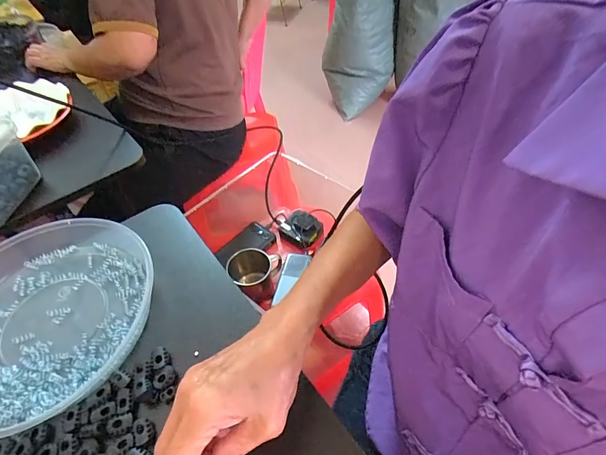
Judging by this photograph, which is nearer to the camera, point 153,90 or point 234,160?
point 153,90

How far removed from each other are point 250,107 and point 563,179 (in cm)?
140.3

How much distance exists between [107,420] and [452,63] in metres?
0.39

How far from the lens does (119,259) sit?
431 mm

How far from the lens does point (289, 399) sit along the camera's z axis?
244mm

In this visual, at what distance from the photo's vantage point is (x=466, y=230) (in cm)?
25.3

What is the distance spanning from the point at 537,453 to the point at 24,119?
2.876 feet

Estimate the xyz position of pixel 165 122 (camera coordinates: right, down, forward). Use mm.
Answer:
(-318, -242, 823)

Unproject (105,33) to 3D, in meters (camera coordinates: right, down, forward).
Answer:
(-0.358, -0.353, 0.648)

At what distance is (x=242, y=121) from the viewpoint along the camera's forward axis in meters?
0.91

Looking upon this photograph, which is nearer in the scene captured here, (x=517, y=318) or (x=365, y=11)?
(x=517, y=318)

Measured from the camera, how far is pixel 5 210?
1.606 ft

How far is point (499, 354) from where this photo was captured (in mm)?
247

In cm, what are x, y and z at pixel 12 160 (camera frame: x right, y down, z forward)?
(-42.3, -9.8, 51.9)

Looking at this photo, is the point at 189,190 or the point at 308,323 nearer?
the point at 308,323

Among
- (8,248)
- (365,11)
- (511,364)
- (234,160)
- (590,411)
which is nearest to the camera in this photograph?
(590,411)

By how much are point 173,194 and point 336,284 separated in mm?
747

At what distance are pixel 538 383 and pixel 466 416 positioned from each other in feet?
0.48

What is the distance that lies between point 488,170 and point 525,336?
108mm

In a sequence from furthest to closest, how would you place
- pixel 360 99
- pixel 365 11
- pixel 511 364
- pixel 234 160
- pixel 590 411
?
1. pixel 360 99
2. pixel 365 11
3. pixel 234 160
4. pixel 511 364
5. pixel 590 411

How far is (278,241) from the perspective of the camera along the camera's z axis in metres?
0.80

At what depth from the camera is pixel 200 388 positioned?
0.22m

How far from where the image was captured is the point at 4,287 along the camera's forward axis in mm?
415
